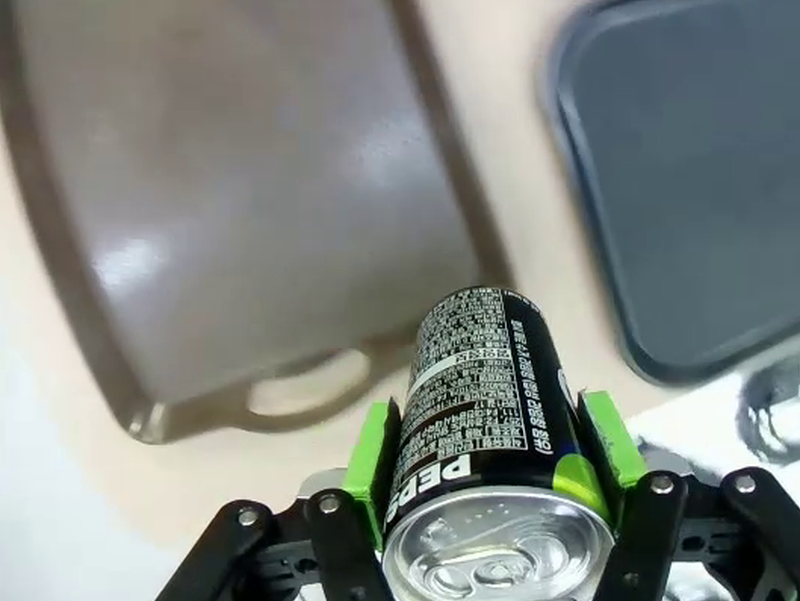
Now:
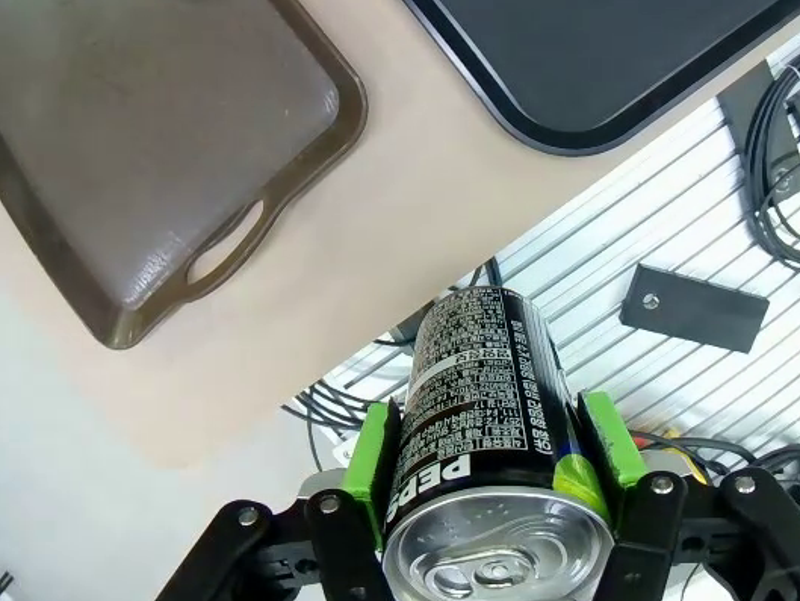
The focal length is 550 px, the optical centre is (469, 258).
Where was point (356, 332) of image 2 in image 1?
hidden
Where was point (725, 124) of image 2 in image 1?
hidden
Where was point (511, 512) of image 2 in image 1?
moved
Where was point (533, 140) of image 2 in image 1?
[636, 364]
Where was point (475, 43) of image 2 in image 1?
[619, 265]
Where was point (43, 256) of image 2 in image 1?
[70, 317]
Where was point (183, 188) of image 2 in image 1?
[269, 308]
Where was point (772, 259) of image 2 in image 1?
[747, 450]
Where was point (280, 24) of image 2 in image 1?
[436, 180]
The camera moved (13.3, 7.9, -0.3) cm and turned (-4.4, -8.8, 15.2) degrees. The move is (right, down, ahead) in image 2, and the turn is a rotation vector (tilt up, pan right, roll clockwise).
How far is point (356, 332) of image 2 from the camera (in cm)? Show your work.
Same point in image 1: hidden, so can't triangulate
Depth ≈ 38.1 cm
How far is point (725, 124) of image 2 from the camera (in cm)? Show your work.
Same point in image 1: hidden, so can't triangulate
Depth ≈ 47.3 cm
